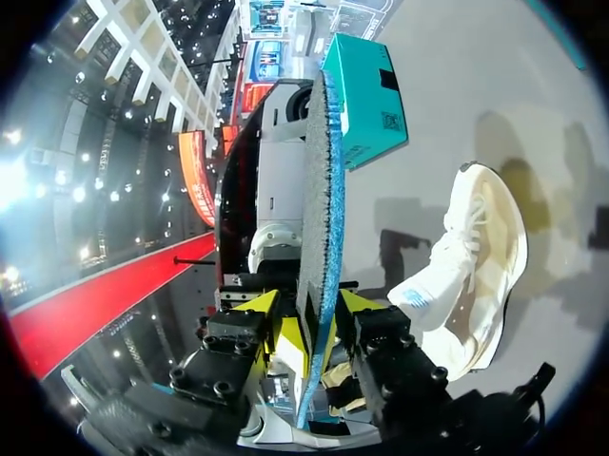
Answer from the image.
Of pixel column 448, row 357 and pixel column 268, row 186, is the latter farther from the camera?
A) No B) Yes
B
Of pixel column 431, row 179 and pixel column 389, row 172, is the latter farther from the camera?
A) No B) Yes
B
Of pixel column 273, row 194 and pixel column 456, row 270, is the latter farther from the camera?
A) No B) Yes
A
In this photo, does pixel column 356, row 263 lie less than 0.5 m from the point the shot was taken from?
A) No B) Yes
A
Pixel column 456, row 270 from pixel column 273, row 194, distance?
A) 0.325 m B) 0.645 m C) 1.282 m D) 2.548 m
D
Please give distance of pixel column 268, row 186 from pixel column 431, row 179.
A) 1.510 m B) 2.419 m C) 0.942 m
B
